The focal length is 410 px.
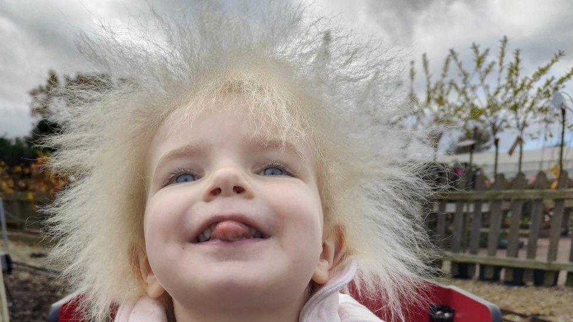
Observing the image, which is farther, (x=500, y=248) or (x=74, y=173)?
(x=500, y=248)

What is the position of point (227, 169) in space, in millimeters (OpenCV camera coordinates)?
(-100, 14, 690)

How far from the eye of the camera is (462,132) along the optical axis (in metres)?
2.46

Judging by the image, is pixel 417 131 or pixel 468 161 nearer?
pixel 417 131

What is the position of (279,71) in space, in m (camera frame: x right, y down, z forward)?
(-0.01, -0.19, 0.85)

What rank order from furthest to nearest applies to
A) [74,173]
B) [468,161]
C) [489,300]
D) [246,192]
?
[468,161] → [489,300] → [74,173] → [246,192]

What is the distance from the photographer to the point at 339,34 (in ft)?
3.01

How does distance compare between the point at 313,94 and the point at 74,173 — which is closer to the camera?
the point at 313,94

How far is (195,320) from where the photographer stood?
0.79 m

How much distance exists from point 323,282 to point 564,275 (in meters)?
3.81

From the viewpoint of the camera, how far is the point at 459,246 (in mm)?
3871

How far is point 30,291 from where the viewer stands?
2934mm

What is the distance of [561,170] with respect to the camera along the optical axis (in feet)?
11.0

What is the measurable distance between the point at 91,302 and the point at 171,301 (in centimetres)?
27

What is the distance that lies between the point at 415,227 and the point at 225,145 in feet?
2.41

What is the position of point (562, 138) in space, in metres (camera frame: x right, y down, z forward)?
(2.37, -0.19, 3.51)

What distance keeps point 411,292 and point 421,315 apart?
0.43 ft

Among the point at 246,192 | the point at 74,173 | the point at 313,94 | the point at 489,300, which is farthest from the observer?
the point at 489,300

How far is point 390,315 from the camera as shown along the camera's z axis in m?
1.26

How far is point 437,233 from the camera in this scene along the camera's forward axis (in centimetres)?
383

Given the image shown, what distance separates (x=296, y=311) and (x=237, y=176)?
350 mm

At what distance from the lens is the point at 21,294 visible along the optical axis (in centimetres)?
283

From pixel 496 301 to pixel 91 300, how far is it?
285cm
